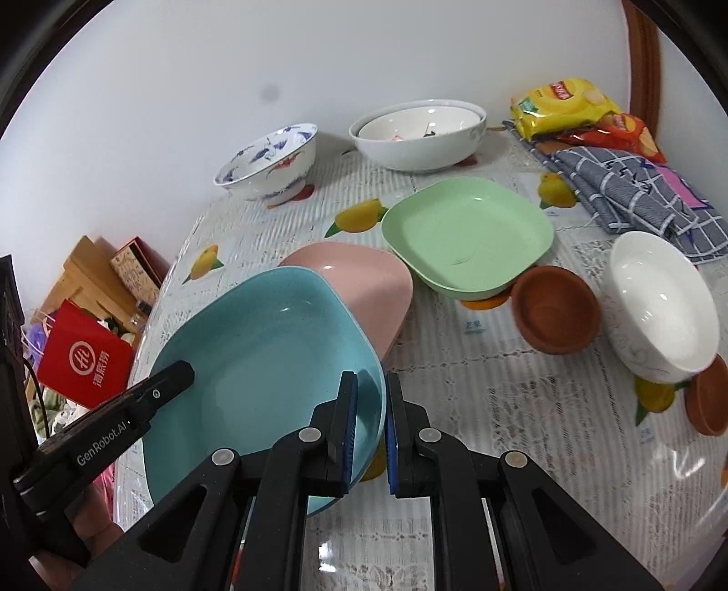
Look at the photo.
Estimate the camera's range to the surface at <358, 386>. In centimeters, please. 12.6
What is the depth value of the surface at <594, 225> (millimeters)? 223
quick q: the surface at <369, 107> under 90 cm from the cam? yes
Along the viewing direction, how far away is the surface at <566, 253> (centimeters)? 21.7
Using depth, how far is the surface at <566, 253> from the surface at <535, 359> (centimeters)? 11.9
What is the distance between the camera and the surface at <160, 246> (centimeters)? 59.6
